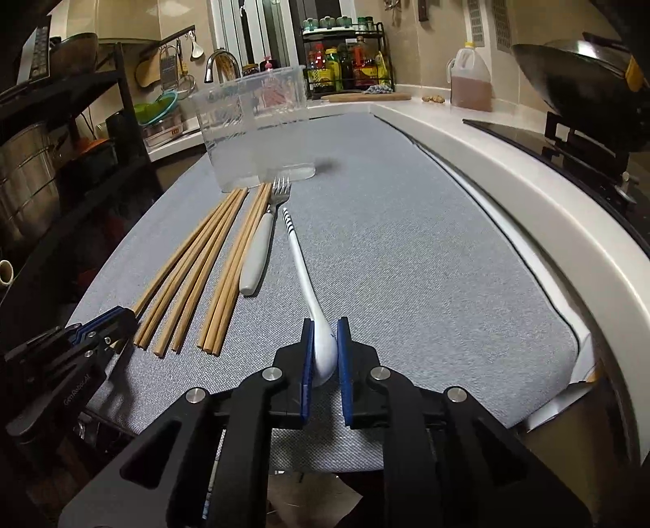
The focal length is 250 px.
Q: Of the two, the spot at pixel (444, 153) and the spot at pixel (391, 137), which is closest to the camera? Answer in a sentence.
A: It's the spot at pixel (444, 153).
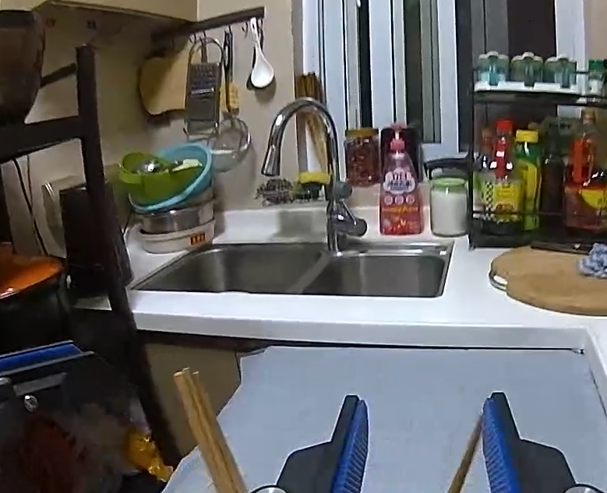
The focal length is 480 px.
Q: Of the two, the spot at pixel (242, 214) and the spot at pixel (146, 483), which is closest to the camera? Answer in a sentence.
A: It's the spot at pixel (146, 483).
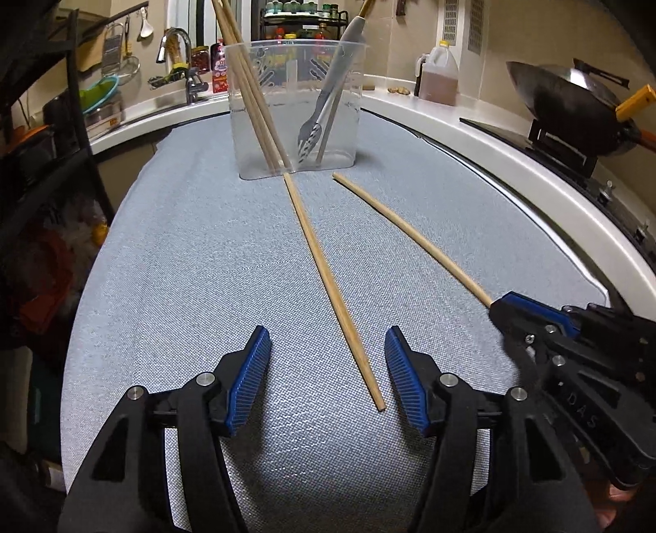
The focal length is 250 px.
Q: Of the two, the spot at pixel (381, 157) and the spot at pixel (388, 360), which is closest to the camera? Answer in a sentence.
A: It's the spot at pixel (388, 360).
